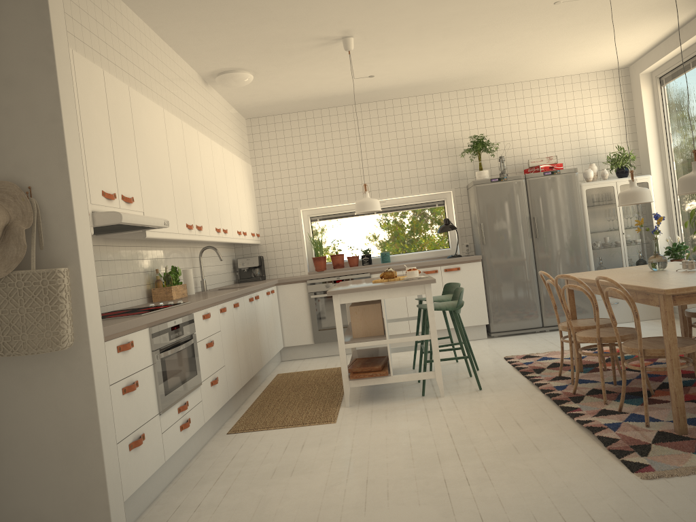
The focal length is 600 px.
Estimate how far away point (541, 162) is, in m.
6.82
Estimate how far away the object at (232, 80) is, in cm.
561.5
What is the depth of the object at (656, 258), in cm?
404.7
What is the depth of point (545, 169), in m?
6.82
